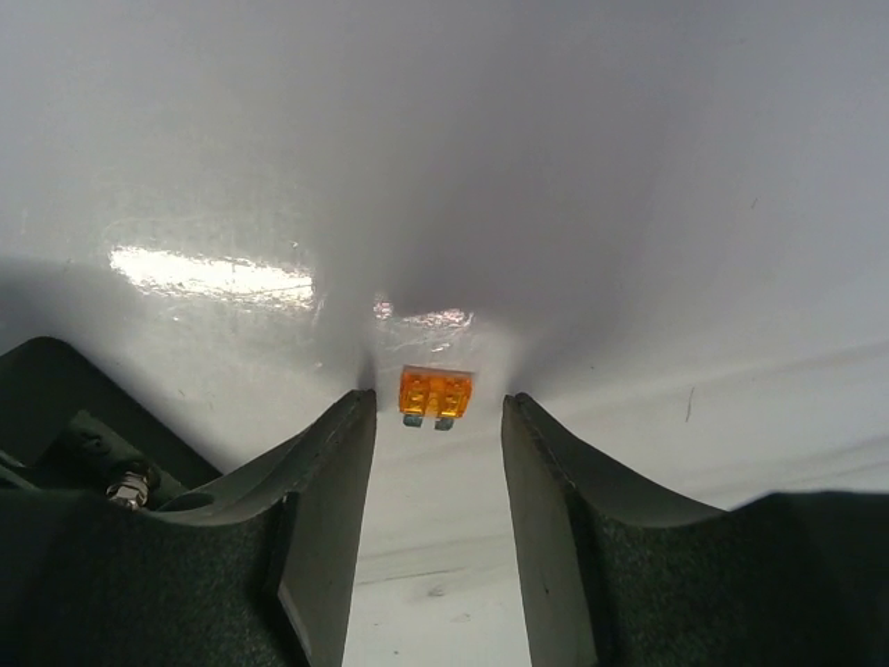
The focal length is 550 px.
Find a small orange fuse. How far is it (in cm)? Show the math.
Position in the image: (434, 392)
Edge pixels: (400, 395), (467, 402)
Apparent size = sqrt((467 - 400)**2 + (402 - 395)**2) = 67 px
Physical size ~ 1.8 cm
Distance = focal length * physical size / apparent size = 550 * 1.8 / 67 = 14.8 cm
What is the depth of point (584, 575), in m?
0.064
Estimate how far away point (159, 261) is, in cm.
12.5
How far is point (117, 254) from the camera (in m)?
0.123
